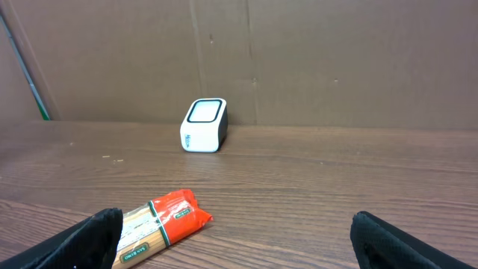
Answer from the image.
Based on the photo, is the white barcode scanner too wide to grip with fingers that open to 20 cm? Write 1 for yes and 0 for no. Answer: 0
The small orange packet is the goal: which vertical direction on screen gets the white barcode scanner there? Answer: down
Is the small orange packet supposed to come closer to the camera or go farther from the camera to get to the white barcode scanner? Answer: farther
